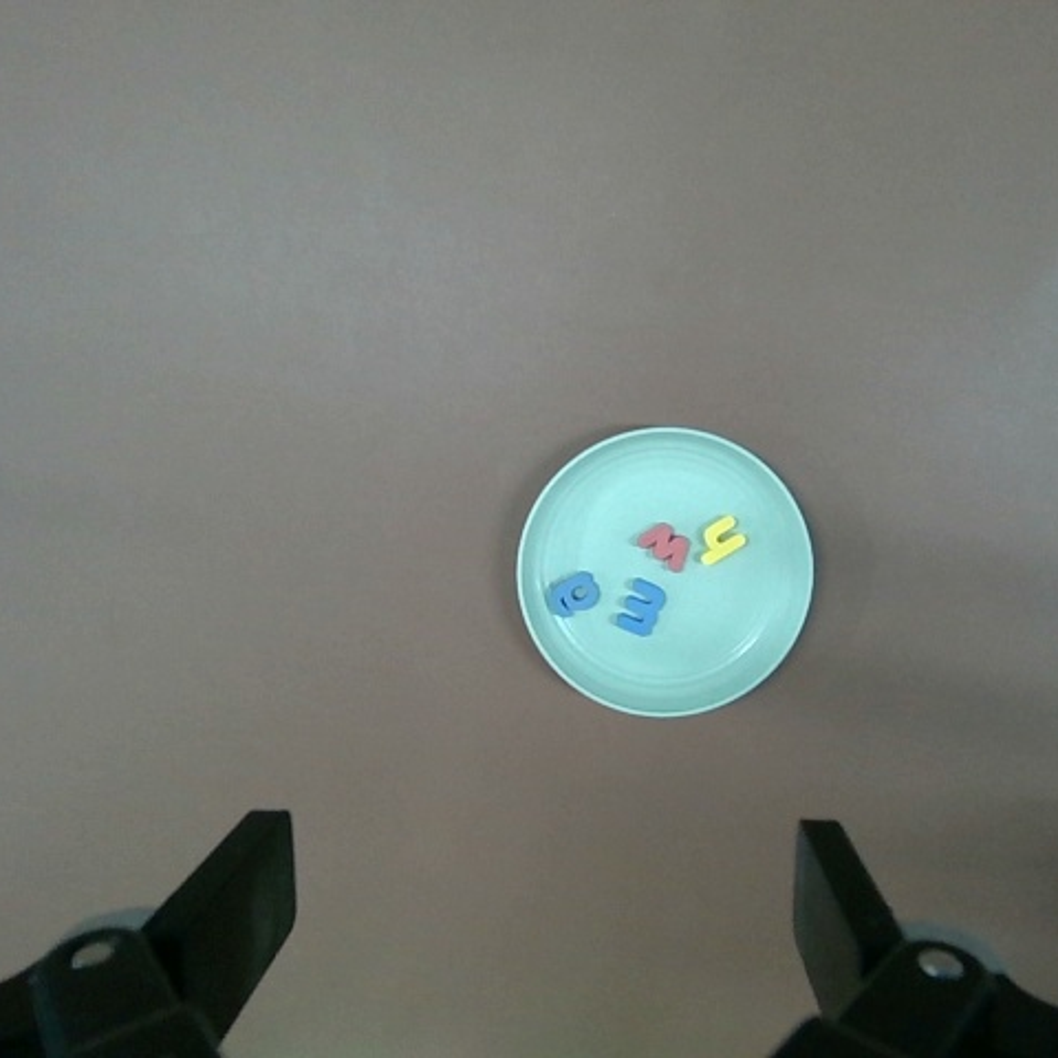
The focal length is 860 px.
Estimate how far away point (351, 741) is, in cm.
62.9
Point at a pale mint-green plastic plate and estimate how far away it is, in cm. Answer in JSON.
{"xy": [732, 616], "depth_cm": 59.9}
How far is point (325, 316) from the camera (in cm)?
57.8
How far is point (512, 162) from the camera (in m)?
0.559
